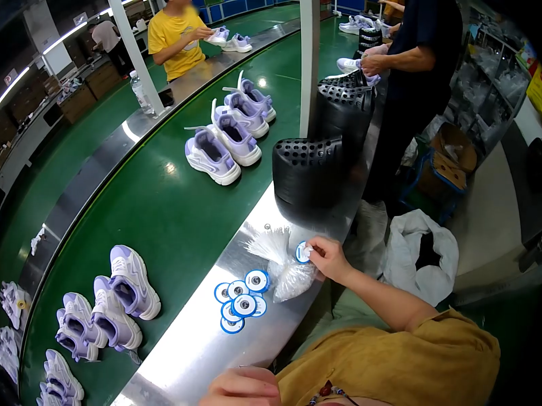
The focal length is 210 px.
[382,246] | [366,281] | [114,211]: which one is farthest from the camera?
[382,246]

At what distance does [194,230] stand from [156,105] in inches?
23.94

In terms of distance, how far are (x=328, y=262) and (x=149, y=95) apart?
34.44 inches

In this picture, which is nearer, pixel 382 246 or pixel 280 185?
pixel 280 185

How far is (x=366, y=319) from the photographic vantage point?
415 millimetres

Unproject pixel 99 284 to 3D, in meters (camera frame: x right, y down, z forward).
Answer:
(-0.466, 0.236, 0.396)

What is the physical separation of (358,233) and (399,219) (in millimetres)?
284

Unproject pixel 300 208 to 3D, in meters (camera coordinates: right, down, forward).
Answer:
(0.073, 0.013, 0.508)

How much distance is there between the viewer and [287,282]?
40.8 centimetres

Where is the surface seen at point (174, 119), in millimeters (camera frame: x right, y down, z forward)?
(-400, -347, 750)

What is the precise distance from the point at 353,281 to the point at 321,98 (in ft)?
1.34

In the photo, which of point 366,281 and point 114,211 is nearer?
point 366,281

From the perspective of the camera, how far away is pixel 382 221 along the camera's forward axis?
98.6cm

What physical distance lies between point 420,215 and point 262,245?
995mm

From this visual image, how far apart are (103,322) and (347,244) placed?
1.06m

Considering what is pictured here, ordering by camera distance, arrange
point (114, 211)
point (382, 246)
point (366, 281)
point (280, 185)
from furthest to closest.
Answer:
point (382, 246) > point (114, 211) > point (280, 185) > point (366, 281)

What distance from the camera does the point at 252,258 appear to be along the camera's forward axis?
18.11 inches

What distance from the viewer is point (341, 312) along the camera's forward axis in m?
0.51

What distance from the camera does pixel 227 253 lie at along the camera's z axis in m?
0.47

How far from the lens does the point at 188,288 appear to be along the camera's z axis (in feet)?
1.42

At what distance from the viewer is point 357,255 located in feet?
3.14

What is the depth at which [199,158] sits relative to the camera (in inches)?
22.28
